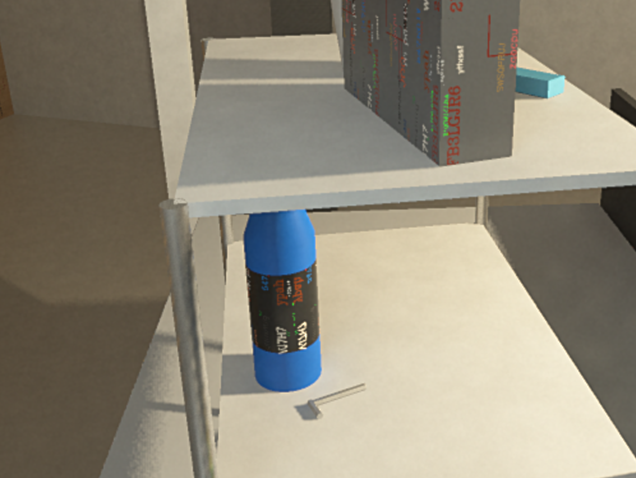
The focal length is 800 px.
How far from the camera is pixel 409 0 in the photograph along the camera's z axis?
499mm

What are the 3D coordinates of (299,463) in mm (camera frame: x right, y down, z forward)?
(-13, 171, 628)

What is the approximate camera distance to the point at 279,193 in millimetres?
469

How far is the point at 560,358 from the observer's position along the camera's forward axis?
72.9cm

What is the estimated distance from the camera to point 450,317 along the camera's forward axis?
80.3 cm

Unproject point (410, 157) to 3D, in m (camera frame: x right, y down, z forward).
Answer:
(0.060, -0.053, 0.515)

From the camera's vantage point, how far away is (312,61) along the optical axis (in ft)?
2.512

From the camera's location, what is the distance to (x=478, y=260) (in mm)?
910

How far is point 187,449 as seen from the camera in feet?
3.425

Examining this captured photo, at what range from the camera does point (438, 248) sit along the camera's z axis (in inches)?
37.06

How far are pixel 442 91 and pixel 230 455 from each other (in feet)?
1.107

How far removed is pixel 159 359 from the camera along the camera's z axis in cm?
122.8

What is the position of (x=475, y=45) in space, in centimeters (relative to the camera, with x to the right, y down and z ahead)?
(9.5, -11.7, 46.9)
